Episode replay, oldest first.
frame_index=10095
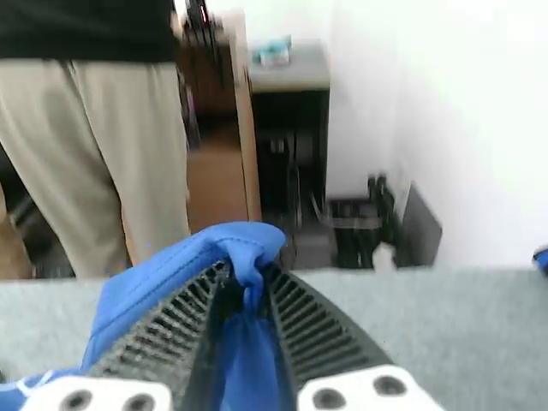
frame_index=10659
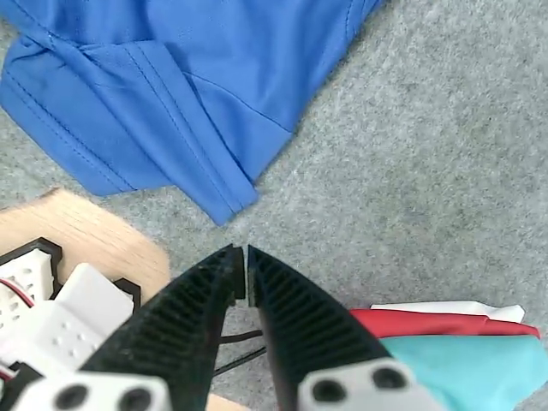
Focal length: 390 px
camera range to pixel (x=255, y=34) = 214 millimetres.
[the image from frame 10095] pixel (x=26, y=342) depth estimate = 529 millimetres.
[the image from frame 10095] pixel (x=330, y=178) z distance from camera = 1570 millimetres.
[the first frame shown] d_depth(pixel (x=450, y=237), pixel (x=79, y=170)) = 208 millimetres.
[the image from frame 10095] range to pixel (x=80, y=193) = 820 millimetres.
